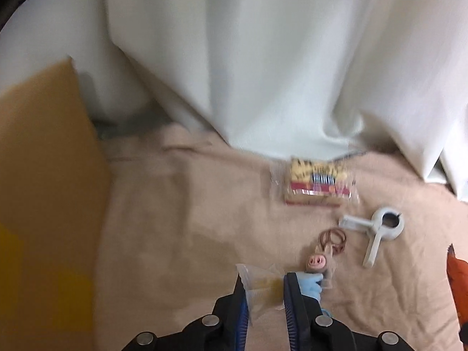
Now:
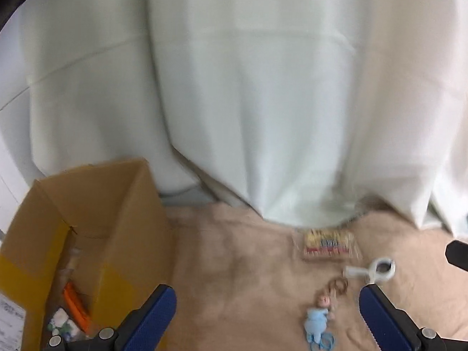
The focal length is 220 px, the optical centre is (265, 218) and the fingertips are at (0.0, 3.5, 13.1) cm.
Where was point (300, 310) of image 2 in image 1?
[280, 273]
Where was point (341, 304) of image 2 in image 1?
[339, 266]
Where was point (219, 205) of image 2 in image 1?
[171, 127]
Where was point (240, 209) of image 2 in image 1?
[199, 132]
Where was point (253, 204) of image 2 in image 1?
[217, 124]
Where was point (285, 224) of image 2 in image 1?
[260, 153]
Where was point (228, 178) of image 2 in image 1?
[184, 86]
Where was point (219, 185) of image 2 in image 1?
[173, 97]
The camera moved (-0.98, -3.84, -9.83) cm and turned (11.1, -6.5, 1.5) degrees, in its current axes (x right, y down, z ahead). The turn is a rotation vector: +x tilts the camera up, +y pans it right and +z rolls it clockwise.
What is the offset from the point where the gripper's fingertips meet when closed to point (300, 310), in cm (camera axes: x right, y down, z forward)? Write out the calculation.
Match in image 1: (280, 273)
Lens distortion: too large to triangulate
Estimated depth ≈ 29.1 cm
Right of the camera ≈ 5.0 cm
Down from the camera ≈ 13.2 cm
From the fingertips = (right, down, depth) - fingertips = (5.0, 13.2, 29.1) - (0.0, 3.5, 13.1) = (5.0, 9.7, 16.0) cm
Is that point where the fingertips would close? no
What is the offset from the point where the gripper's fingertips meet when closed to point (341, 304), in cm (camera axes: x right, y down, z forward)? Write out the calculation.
Match in image 1: (339, 266)
Lens distortion: too large to triangulate
Estimated depth ≈ 29.7 cm
Right of the camera ≈ 11.4 cm
Down from the camera ≈ 12.9 cm
From the fingertips = (right, down, depth) - fingertips = (11.4, 12.9, 29.7) - (0.0, 3.5, 13.1) = (11.4, 9.4, 16.6) cm
Is that point where the fingertips would close? no
